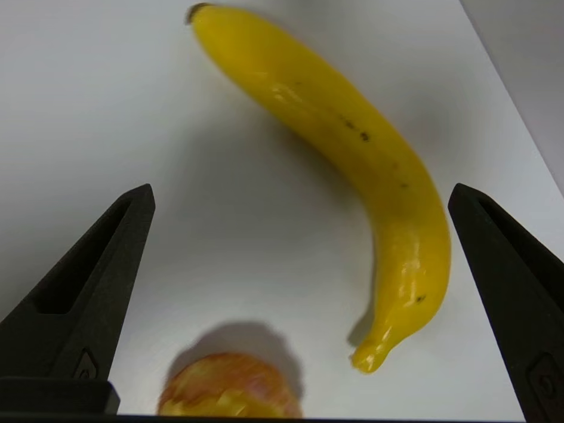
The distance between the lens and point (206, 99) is 0.21 m.
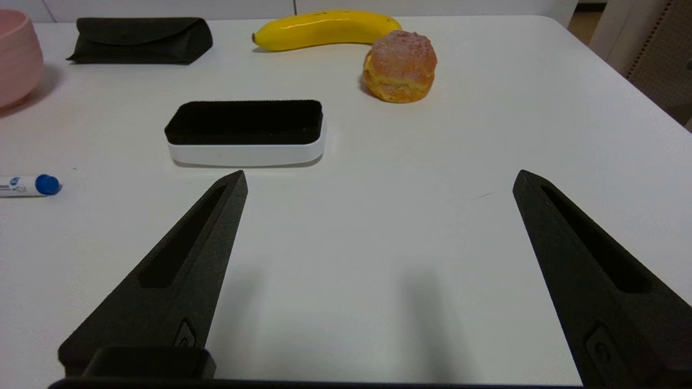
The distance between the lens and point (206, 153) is 0.28 m.
